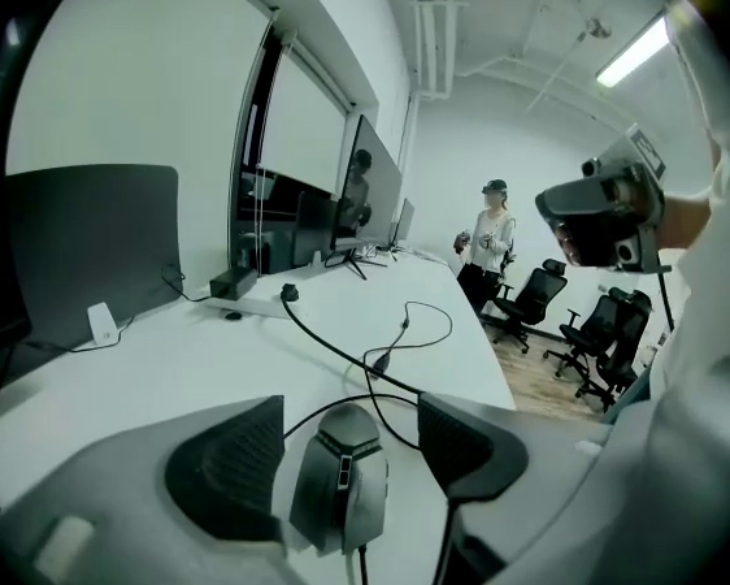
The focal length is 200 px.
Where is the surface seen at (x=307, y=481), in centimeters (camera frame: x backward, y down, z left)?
(-9.7, 12.9, 3.9)

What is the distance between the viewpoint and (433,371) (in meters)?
0.277

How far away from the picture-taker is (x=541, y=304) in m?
1.703

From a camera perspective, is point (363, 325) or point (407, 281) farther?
point (407, 281)

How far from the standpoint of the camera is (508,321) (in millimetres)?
2202

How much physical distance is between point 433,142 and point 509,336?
266.1 cm

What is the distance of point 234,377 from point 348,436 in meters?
0.157

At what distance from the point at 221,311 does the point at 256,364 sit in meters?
0.169

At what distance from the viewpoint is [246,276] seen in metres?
0.314

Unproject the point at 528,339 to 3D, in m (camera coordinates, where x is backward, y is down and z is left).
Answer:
(-2.157, 0.612, -2.193)

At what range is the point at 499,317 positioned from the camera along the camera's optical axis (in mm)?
2400

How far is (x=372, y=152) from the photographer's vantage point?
1.724ft

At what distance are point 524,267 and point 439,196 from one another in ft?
4.783

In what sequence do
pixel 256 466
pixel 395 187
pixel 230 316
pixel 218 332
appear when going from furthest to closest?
pixel 395 187 → pixel 230 316 → pixel 218 332 → pixel 256 466

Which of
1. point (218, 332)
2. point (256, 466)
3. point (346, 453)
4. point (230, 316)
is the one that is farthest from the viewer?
point (230, 316)

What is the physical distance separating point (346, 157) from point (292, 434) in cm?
149.4

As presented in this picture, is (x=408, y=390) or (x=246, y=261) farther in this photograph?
(x=246, y=261)

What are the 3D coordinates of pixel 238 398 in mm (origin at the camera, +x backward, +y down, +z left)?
(-170, 113, 136)

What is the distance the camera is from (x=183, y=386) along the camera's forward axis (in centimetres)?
15.7

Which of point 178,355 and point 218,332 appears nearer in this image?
point 178,355

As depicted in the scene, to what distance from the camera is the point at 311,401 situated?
0.628 feet

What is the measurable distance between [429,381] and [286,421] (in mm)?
192

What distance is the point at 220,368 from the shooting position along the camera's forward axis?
19.9cm
